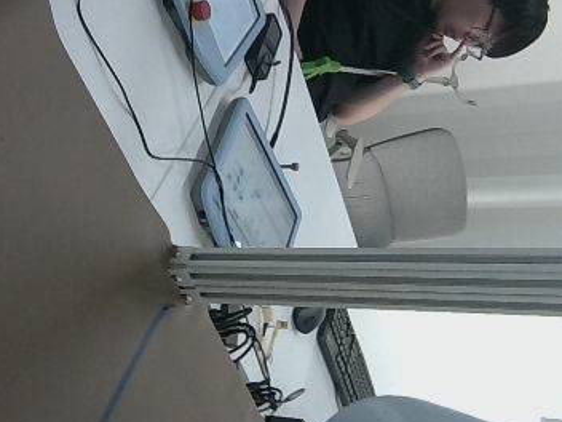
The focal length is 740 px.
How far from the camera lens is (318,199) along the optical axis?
1512mm

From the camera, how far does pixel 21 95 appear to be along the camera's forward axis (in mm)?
596

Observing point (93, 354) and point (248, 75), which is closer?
point (93, 354)

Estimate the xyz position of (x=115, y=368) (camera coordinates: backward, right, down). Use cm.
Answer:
(-70.7, -15.8, 15.1)

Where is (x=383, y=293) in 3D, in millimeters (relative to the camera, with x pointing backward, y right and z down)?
(-715, 98, 79)

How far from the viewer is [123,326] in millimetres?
721

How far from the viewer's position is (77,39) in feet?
2.704

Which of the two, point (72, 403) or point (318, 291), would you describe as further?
point (318, 291)

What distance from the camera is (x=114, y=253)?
27.80 inches

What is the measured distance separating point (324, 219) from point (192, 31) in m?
0.636

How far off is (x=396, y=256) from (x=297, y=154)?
734 mm

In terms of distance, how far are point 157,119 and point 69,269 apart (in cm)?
36.9

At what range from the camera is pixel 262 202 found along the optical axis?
1198 mm

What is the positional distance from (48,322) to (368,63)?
4.557 ft

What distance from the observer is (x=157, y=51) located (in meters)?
0.975

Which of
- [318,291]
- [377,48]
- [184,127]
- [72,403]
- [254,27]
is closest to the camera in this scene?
[72,403]

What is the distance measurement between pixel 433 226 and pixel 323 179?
1.030 meters

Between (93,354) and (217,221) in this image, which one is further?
(217,221)

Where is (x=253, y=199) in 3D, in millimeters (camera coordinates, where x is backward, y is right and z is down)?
(-1168, -44, -19)

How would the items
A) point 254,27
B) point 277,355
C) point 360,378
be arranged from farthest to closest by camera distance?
point 360,378, point 277,355, point 254,27

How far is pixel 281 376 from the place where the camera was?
1340mm

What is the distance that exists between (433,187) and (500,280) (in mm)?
1733

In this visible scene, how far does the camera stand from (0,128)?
575 millimetres
